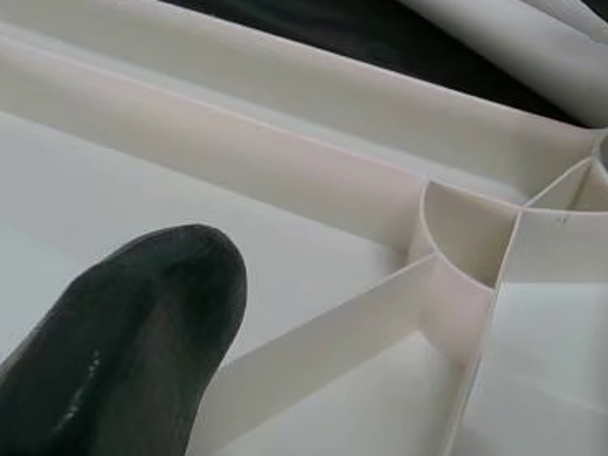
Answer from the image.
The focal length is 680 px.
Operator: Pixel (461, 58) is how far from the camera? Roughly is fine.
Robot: 32 cm
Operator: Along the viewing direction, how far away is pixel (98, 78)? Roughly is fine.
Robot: 24 cm
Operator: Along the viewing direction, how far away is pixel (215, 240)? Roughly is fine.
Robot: 10 cm
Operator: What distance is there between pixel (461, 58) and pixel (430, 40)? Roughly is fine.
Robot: 2 cm
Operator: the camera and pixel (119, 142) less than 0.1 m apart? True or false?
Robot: false
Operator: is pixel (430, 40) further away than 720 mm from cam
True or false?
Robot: false
